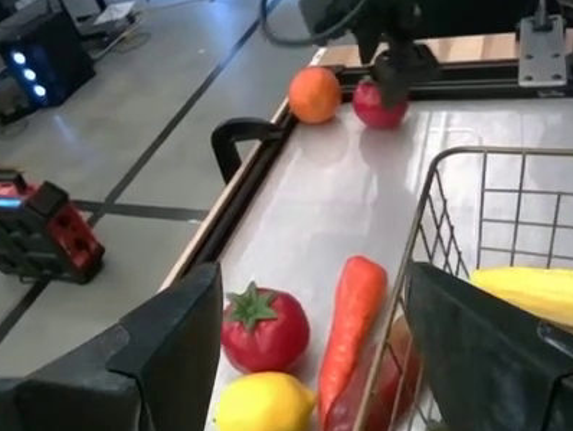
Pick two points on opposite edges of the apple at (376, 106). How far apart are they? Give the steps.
Actual size: about 6.5 cm
Edge pixels: (354, 94), (400, 121)
Apparent size = sqrt((400 - 354)^2 + (121 - 94)^2) = 53 px
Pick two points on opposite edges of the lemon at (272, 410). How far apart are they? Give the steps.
Actual size: about 6.5 cm
Edge pixels: (216, 410), (311, 410)
Apparent size = 311 - 216 = 95 px
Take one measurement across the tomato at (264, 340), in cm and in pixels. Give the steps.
Actual size: about 6.0 cm
Edge pixels: (264, 289), (264, 371)
Apparent size = 371 - 289 = 82 px
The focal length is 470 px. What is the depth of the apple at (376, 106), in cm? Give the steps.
Distance = focal length * actual size / apparent size = 470 * 6.5 / 53 = 57.6 cm
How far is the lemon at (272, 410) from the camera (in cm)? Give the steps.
Distance = focal length * actual size / apparent size = 470 * 6.5 / 95 = 32.2 cm
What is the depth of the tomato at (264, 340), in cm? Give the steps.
Distance = focal length * actual size / apparent size = 470 * 6.0 / 82 = 34.4 cm
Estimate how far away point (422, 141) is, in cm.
55.6
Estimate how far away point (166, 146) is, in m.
2.447
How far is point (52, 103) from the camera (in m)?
3.248
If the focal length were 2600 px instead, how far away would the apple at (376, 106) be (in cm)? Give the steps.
Distance = focal length * actual size / apparent size = 2600 * 6.5 / 53 = 318.9 cm
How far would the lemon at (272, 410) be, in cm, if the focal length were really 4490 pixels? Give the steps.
Distance = focal length * actual size / apparent size = 4490 * 6.5 / 95 = 307.2 cm
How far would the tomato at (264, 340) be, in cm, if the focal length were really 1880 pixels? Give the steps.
Distance = focal length * actual size / apparent size = 1880 * 6.0 / 82 = 137.6 cm
